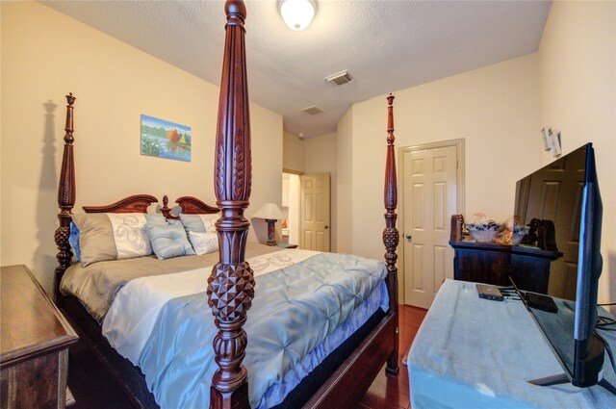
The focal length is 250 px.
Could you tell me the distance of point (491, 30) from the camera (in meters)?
2.40

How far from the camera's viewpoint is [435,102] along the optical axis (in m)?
3.33

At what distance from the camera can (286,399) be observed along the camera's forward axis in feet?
3.28

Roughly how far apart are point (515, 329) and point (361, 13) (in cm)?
251

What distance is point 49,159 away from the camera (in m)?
2.16

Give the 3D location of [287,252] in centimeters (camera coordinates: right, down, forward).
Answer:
(-21, 48, 246)

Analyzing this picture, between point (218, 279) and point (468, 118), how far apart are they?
11.7 feet

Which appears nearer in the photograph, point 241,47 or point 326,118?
point 241,47

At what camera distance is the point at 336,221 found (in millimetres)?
5188

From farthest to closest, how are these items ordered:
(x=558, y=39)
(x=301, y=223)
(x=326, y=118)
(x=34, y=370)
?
1. (x=301, y=223)
2. (x=326, y=118)
3. (x=558, y=39)
4. (x=34, y=370)

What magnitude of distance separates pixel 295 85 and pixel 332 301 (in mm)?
3057

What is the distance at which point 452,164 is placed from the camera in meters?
3.21

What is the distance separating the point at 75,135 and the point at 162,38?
1274 mm

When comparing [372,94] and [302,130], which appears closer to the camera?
[372,94]

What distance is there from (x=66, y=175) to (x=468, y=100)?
4.32m

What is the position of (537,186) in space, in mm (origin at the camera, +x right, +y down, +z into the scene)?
(1032, -82, 1112)

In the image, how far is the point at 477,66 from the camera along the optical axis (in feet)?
9.93

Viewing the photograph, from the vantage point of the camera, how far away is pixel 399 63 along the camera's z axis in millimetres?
2945

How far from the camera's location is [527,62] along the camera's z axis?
2.77m

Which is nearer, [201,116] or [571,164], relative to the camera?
[571,164]

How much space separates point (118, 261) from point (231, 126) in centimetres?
182

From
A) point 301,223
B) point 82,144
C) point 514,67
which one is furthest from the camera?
point 301,223

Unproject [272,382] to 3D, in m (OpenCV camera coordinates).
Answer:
(-0.12, 0.62, 0.86)
